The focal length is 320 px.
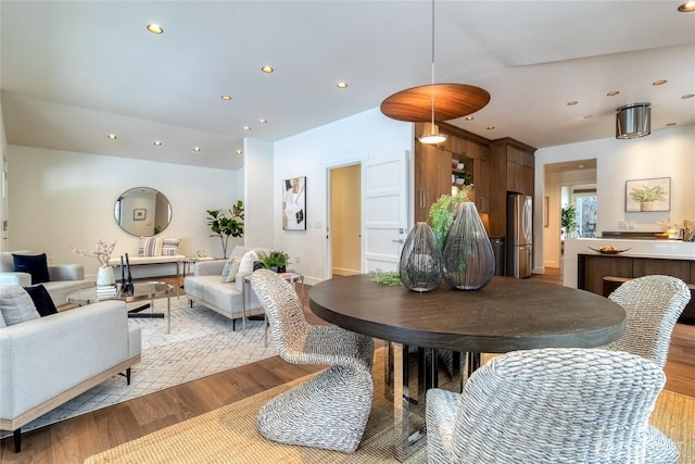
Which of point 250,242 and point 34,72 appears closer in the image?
point 34,72

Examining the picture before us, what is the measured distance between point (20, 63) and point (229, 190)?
487 cm

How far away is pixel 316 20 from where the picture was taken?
251 cm

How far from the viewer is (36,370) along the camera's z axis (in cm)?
161

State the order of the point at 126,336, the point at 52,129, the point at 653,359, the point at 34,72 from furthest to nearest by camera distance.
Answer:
the point at 52,129
the point at 34,72
the point at 126,336
the point at 653,359

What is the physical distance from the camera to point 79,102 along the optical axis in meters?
4.38

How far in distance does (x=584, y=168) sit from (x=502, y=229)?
3.50 m

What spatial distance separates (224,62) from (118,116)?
2920 mm

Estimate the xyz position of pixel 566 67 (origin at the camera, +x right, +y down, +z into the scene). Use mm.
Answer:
(2183, -1636, 3238)

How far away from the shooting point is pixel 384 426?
175 cm

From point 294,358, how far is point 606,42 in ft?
10.9

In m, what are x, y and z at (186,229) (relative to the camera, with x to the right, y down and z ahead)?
(-3.67, -0.05, 7.38)

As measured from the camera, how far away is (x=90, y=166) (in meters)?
6.29

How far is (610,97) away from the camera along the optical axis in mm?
3992

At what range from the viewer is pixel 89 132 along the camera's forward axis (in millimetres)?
5430

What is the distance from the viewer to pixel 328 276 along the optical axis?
545 centimetres

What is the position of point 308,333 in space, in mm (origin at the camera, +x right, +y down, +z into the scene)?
(-219, 574, 1844)

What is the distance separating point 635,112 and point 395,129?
3095mm

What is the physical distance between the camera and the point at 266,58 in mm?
3131

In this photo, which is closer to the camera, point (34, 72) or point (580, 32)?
point (580, 32)

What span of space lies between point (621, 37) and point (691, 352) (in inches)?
107

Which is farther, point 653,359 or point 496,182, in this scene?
point 496,182

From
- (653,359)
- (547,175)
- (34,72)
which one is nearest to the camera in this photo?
(653,359)
